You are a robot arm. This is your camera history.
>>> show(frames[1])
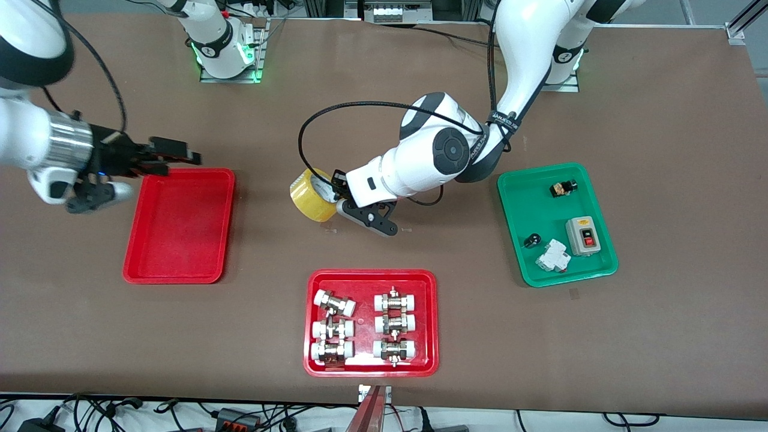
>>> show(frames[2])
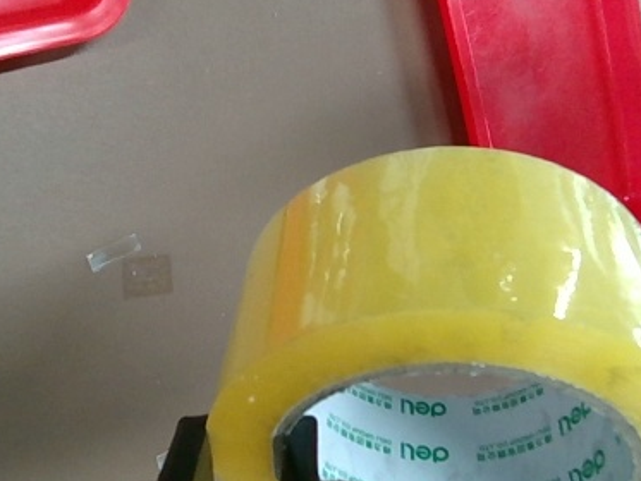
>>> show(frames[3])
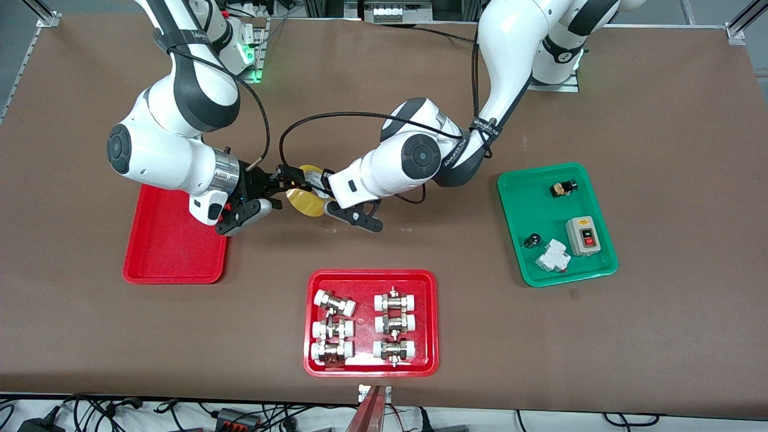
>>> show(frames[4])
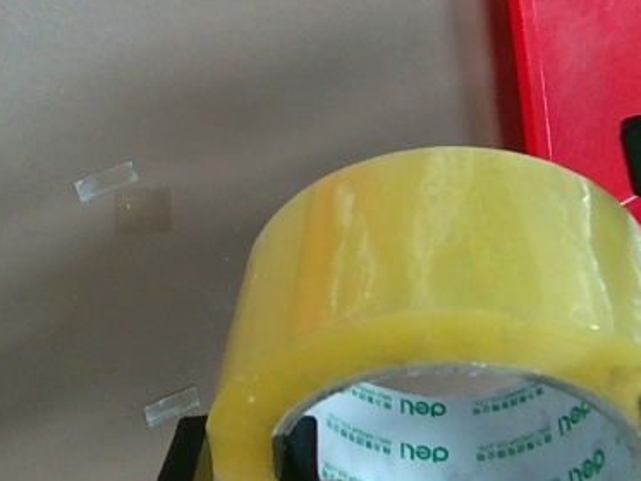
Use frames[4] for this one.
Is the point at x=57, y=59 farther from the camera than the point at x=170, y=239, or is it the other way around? the point at x=170, y=239
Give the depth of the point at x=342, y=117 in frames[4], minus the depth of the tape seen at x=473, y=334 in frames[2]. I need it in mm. 280 mm
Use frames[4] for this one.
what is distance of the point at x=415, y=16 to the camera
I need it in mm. approximately 416 mm
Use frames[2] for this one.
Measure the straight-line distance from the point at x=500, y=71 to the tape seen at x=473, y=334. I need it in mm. approximately 482 mm
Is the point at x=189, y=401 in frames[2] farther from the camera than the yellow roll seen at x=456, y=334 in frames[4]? yep
